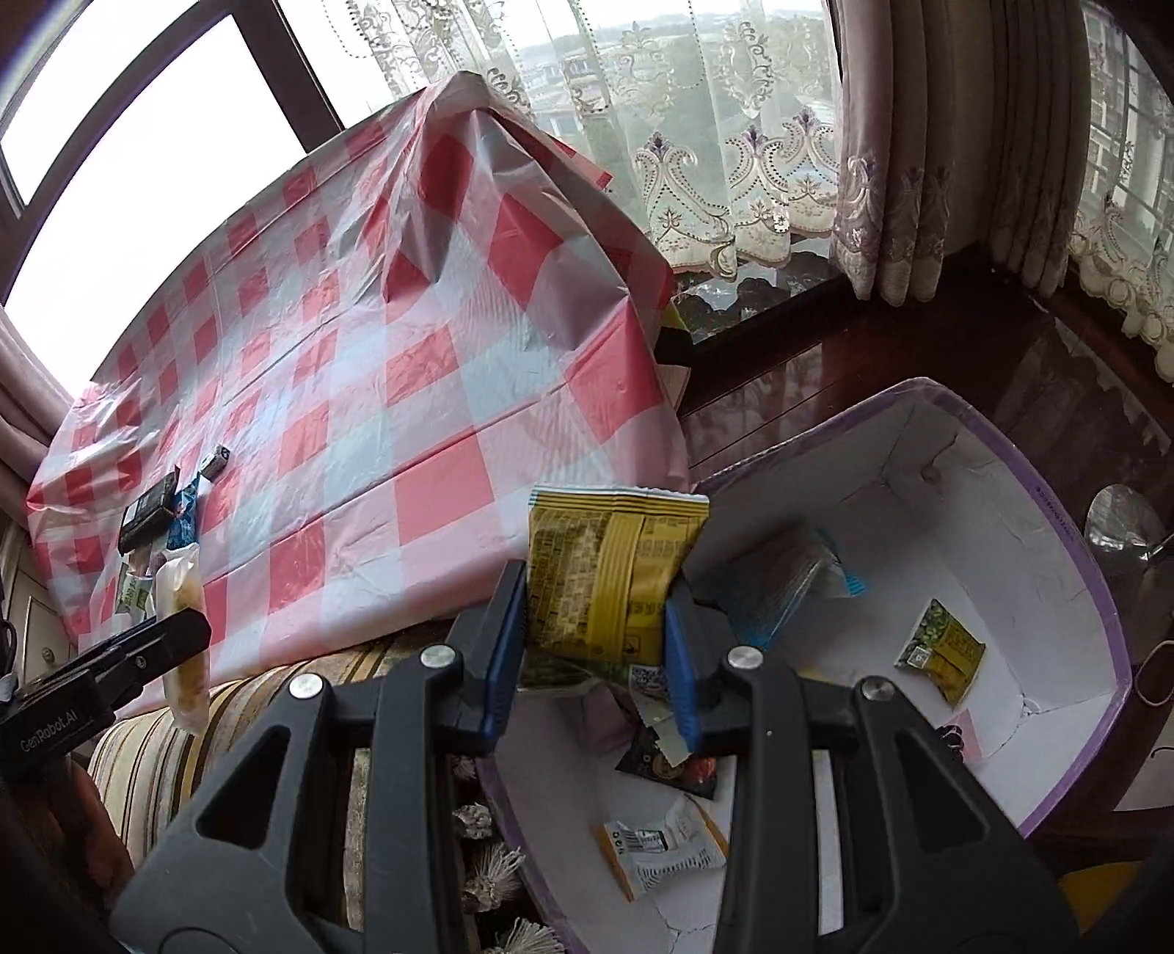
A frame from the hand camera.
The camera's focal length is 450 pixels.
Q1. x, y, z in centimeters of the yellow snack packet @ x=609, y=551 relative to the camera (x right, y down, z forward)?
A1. (0.4, 2.3, 11.0)

